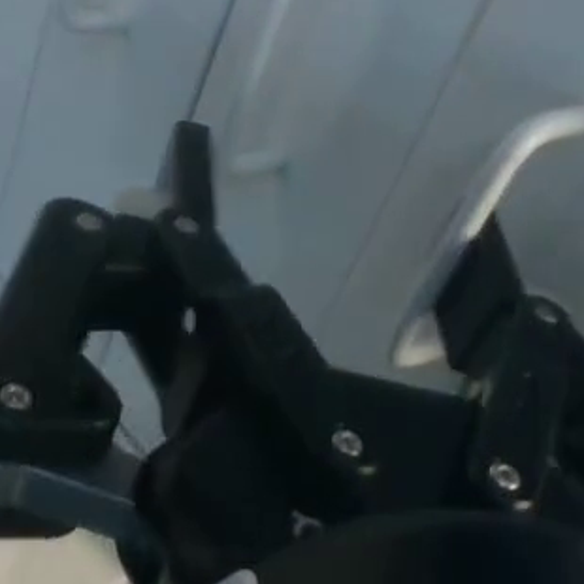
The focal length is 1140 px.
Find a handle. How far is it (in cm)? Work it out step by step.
Location: (323, 17)
Edge pixels: (261, 35), (360, 72)
Span in pixels = √((360 - 261)² + (72 - 35)²) = 106 px
Actual span ≈ 2.7 cm
Distance = focal length × actual span / span in pixels = 1140 × 2.7 / 106 = 29.0 cm
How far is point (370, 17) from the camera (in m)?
0.278
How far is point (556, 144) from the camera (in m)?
0.245
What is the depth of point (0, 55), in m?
0.411
